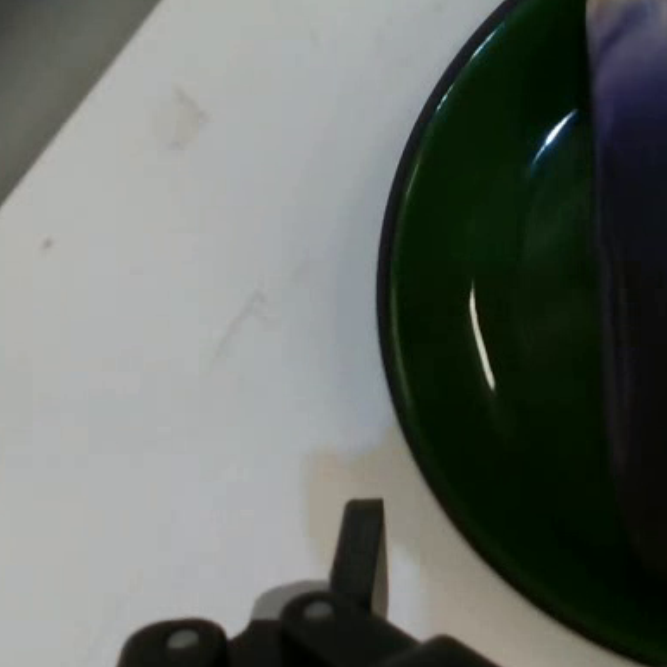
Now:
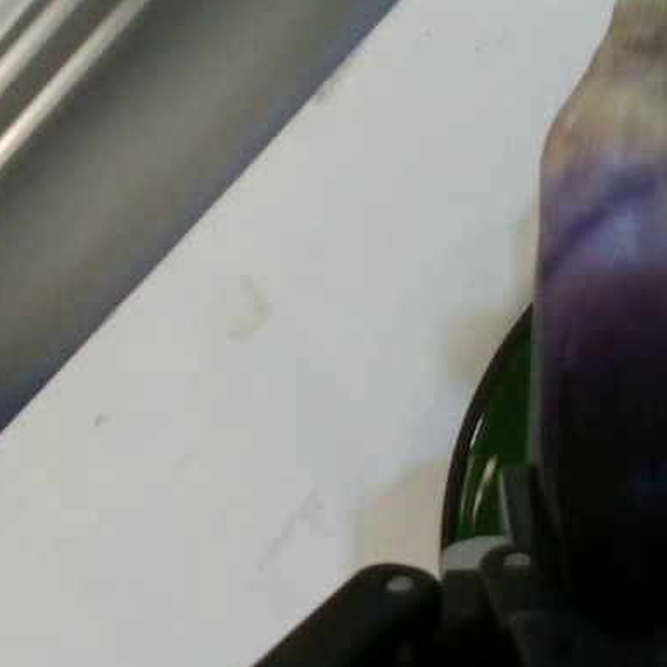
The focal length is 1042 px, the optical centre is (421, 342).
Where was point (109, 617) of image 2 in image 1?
[83, 413]
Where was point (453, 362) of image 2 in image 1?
[383, 143]
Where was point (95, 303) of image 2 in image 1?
[42, 126]
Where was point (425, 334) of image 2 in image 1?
[356, 120]
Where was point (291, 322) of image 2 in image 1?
[229, 123]
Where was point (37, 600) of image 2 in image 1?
[13, 405]
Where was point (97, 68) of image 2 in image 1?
out of view
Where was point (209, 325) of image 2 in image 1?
[153, 134]
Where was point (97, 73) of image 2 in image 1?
out of view
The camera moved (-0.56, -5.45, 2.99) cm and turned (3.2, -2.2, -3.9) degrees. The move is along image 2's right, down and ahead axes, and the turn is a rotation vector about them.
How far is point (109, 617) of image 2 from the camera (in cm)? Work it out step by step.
Match in image 1: (83, 413)
Lens distortion: small
With the camera's turn undone = (83, 413) rotated by (-3.2, 2.2, 3.9) degrees = (119, 449)
Shift in y = 449 - 617 = -168 px
Pixels from centre = 449 - 342 = 107 px
Depth = (focal length · move down - pixels from centre · move ahead) / shift = (1042 · (-5.45) - 107 · 2.99) / (-168) = (-5678.9 - 319.93) / (-168) = -5998.83 / (-168) = 35.7 cm
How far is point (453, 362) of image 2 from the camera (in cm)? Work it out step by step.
Match in image 1: (383, 143)
Lens distortion: small
With the camera's turn undone = (383, 143) rotated by (-3.2, 2.2, 3.9) degrees = (435, 202)
Shift in y = 202 - 362 = -160 px
Pixels from centre = 202 - 342 = -140 px
Depth = (focal length · move down - pixels from centre · move ahead) / shift = (1042 · (-5.45) - (-140) · 2.99) / (-160) = (-5678.9 - (-418.6)) / (-160) = -5260.3 / (-160) = 32.9 cm
